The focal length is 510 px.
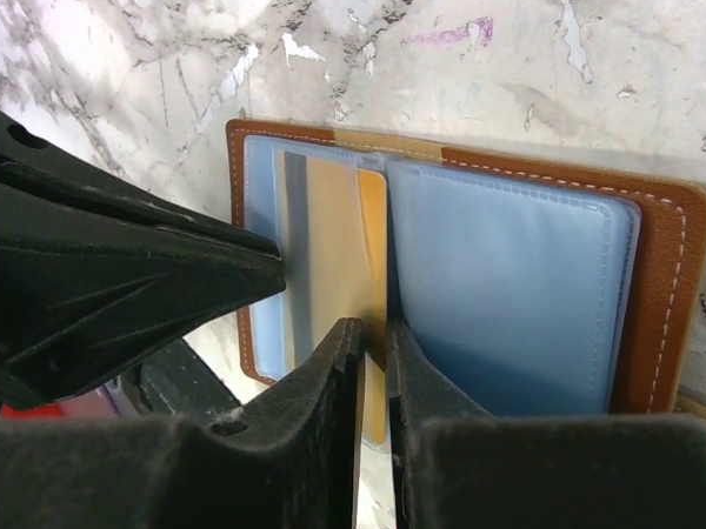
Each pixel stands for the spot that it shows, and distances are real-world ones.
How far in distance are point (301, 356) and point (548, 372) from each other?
96 millimetres

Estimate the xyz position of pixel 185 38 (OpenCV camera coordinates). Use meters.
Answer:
(-0.065, -0.088, 0.203)

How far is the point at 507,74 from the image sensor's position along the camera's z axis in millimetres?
106

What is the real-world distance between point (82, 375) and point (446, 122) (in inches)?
5.22

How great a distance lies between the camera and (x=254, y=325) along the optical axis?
7.94 inches

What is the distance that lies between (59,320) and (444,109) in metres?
0.122

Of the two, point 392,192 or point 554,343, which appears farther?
point 392,192

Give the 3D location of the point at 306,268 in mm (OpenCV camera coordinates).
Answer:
(-15, 1, 168)

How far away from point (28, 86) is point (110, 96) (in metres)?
0.166

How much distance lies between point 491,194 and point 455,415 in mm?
53

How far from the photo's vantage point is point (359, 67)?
138mm

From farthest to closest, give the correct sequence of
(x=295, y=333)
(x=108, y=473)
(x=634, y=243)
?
(x=295, y=333), (x=634, y=243), (x=108, y=473)

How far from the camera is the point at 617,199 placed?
9.2cm

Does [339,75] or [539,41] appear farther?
[339,75]

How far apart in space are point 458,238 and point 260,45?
0.098 m

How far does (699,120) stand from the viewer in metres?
0.082

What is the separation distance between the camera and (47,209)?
0.134 metres

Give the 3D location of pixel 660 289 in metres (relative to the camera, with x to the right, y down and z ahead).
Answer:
(0.057, 0.005, 0.090)

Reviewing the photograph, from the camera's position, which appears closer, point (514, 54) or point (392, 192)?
point (514, 54)

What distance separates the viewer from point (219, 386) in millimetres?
278

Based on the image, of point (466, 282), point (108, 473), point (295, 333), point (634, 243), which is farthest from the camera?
point (295, 333)

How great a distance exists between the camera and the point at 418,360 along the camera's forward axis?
105 millimetres

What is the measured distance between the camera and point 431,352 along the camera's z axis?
134 millimetres
